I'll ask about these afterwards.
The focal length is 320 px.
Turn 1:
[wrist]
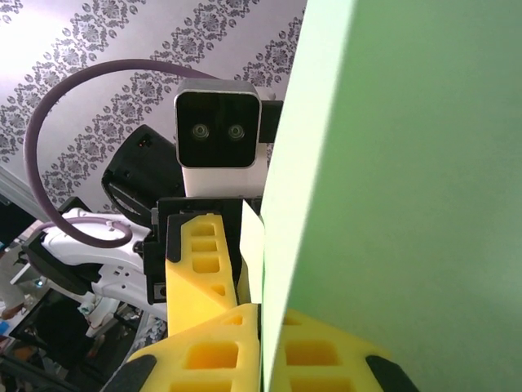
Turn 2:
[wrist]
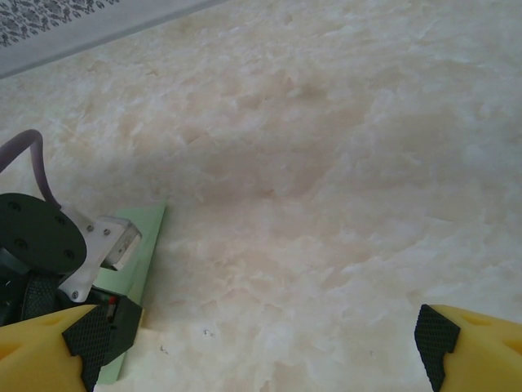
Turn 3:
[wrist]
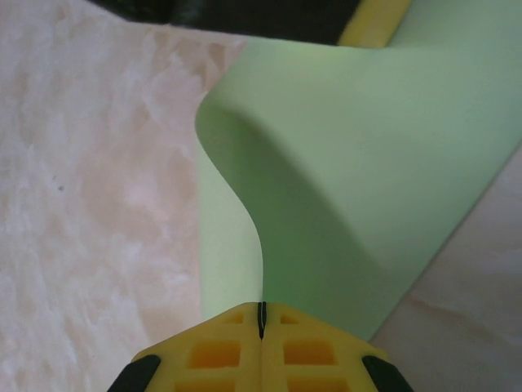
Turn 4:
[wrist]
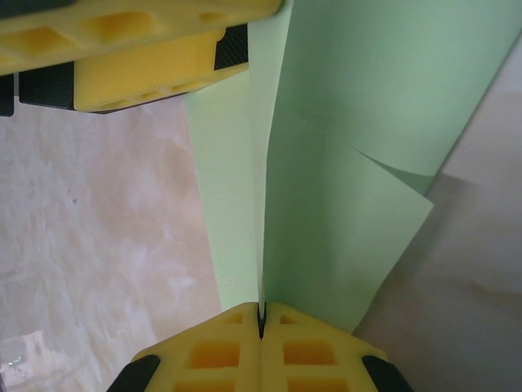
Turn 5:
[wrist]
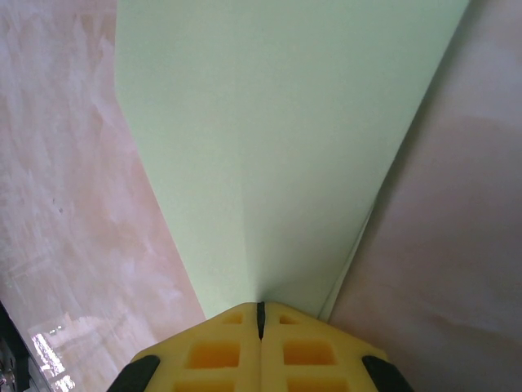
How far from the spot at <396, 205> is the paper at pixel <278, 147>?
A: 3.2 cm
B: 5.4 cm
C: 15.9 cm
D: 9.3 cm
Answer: A
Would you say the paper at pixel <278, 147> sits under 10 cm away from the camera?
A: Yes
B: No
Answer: A
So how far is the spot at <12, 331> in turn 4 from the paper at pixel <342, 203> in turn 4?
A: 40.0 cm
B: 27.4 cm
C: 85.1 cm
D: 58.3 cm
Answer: B
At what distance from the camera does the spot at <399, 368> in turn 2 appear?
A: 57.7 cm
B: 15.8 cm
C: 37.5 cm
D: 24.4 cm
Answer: D
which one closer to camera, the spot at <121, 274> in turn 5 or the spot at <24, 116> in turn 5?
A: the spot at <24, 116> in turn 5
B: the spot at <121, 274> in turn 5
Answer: B
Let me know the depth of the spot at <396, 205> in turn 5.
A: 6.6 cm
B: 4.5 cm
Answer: A
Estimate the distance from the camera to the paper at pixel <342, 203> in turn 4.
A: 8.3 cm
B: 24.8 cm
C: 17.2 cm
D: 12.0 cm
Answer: A
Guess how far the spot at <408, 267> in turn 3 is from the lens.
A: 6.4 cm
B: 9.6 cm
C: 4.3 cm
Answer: B
